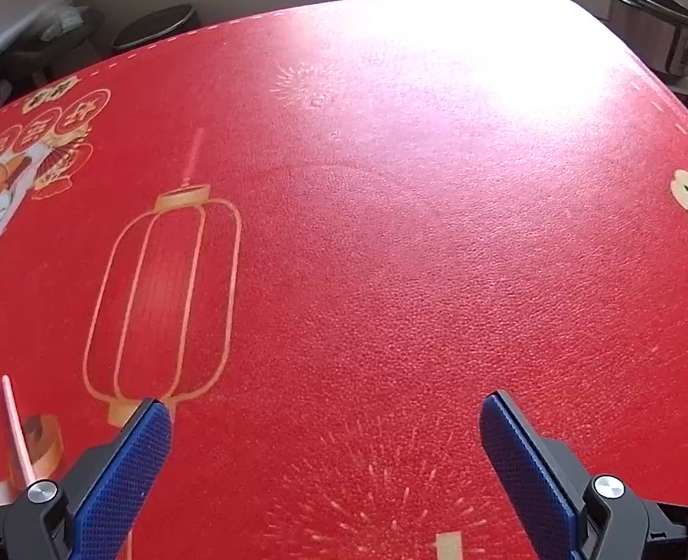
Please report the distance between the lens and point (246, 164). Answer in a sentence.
Point (246, 164) sits 10.5in from the camera.

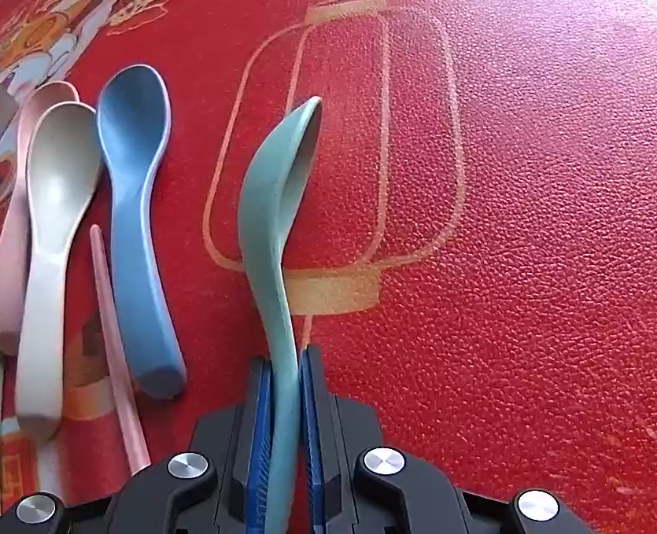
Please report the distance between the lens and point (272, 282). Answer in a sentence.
Point (272, 282) sits 4.7in from the camera.

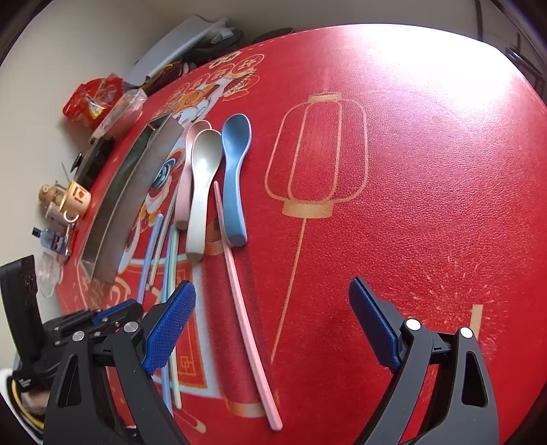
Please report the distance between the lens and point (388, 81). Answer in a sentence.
Point (388, 81) sits 6.7in from the camera.

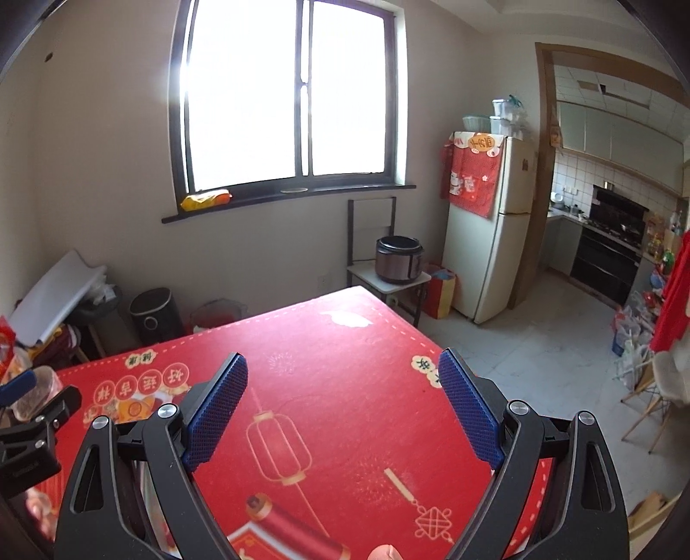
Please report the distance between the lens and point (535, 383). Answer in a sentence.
Point (535, 383) sits 49.9in from the camera.

